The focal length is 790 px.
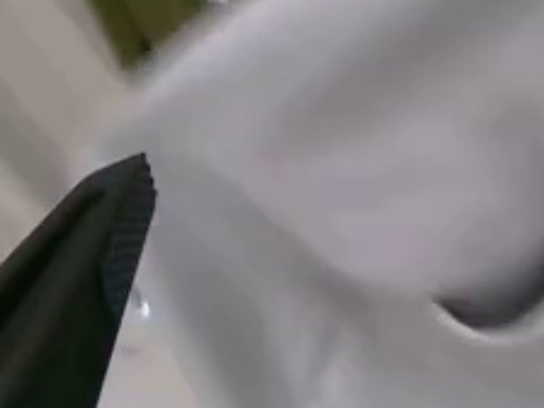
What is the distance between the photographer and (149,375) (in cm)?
152.2

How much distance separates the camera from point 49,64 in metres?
1.367

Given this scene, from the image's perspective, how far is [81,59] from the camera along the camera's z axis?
4.560 ft

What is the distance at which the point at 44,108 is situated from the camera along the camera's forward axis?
1404 mm
